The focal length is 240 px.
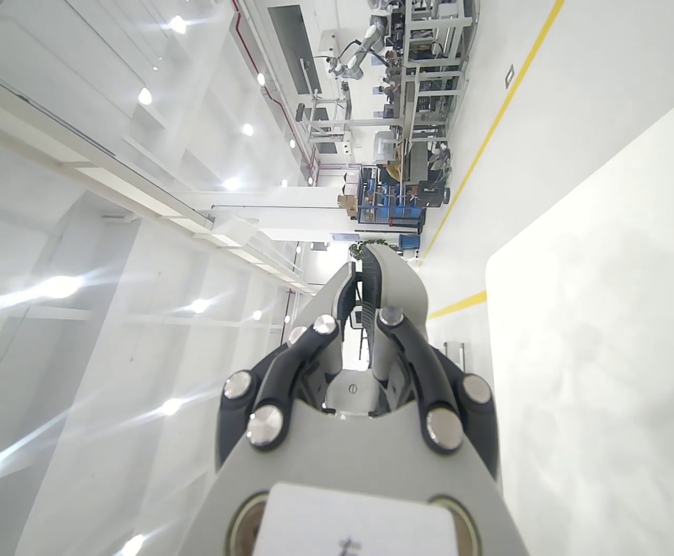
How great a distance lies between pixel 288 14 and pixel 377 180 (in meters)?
4.12

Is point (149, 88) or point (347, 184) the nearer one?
point (149, 88)

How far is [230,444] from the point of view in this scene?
0.06 metres

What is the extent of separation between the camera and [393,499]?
49 millimetres

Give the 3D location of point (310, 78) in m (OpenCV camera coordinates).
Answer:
(-1.152, -4.531, 5.828)

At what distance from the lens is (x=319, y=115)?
13.017 ft

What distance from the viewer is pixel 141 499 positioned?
3.69 metres

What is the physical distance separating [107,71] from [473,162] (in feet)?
16.76

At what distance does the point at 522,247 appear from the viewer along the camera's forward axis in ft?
1.53

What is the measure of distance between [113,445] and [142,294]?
224.0cm

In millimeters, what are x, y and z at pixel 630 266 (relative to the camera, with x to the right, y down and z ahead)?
(299, 7, 256)

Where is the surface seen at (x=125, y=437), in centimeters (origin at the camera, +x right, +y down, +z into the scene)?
(-353.2, 270.9, 356.4)

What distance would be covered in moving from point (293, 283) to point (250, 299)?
150.6 cm

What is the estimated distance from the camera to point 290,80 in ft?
20.60

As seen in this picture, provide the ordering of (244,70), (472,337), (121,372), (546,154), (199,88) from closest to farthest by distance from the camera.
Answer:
(546,154) → (472,337) → (121,372) → (199,88) → (244,70)

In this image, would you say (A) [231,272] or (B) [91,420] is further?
(A) [231,272]

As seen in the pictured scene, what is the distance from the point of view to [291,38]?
5502 millimetres

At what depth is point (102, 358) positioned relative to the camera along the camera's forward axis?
343.7 cm

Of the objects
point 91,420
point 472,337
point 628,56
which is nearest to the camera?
point 628,56

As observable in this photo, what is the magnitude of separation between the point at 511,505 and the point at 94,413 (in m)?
5.14

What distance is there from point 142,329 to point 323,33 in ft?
22.53

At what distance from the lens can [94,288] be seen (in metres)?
3.69

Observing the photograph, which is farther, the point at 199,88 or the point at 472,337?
the point at 199,88
